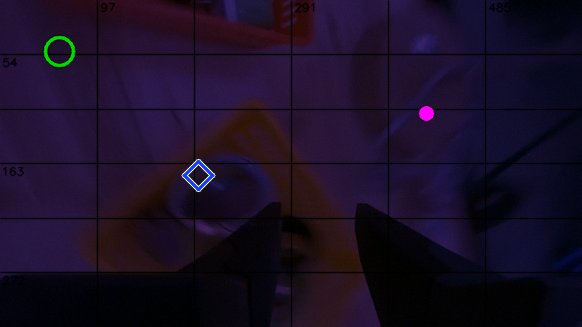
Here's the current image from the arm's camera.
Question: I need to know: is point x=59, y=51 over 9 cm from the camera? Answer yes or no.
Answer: yes

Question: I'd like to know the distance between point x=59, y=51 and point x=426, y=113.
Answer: Estimated: 28.2 cm.

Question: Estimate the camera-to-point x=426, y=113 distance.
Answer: Close to 27.6 cm.

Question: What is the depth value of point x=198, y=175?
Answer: It's about 16.7 cm away.

